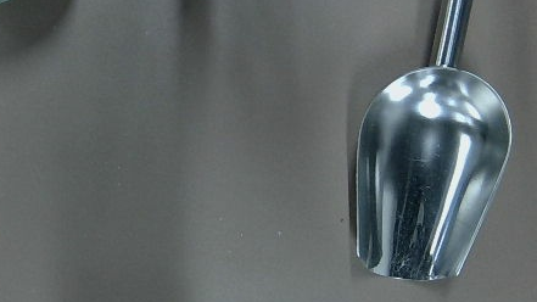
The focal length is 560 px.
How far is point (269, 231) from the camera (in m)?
0.401
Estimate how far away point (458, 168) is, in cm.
36.8
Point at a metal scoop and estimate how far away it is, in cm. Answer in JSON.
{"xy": [436, 128], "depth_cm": 36.9}
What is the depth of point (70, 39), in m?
0.415
